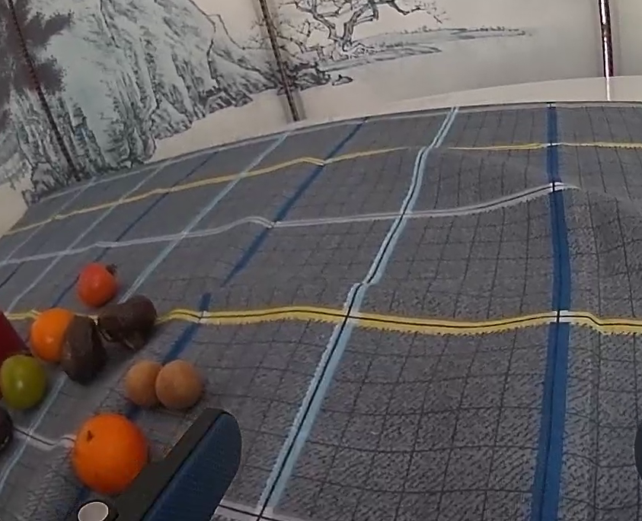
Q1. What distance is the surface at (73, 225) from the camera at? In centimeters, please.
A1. 57.8

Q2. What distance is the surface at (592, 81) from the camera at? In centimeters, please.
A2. 46.2

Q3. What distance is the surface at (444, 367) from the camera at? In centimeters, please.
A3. 19.2

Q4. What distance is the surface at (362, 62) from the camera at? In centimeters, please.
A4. 66.6

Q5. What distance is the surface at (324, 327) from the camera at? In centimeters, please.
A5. 24.2

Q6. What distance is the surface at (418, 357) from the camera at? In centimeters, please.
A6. 20.3

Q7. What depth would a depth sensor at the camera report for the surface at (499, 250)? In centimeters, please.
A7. 24.6

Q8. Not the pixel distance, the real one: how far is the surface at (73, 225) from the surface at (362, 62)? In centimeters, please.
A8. 47.5

